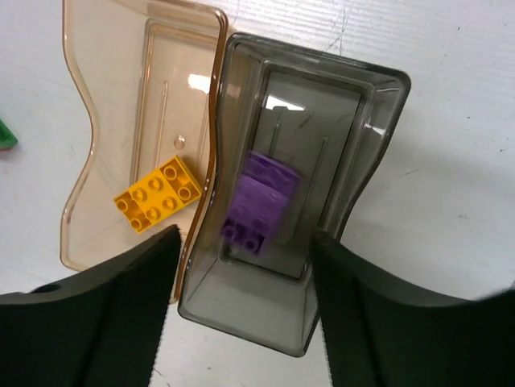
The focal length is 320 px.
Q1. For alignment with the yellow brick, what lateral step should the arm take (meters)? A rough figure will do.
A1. 0.05m left

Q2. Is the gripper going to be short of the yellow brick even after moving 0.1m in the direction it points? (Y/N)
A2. N

